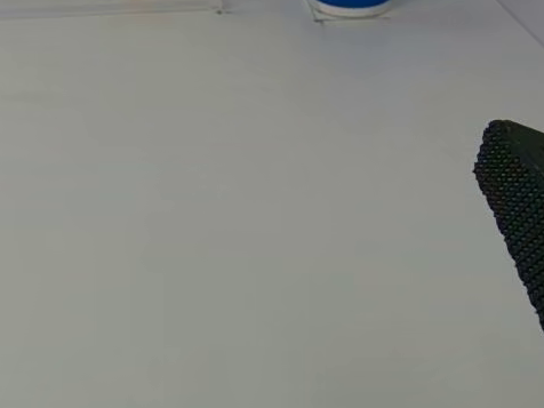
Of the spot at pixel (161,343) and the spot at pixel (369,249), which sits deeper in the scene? the spot at pixel (369,249)
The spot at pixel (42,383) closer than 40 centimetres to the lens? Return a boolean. true
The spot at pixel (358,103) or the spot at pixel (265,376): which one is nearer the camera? the spot at pixel (265,376)
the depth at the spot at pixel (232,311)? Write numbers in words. thirty centimetres
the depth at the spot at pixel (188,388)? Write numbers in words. twenty-seven centimetres
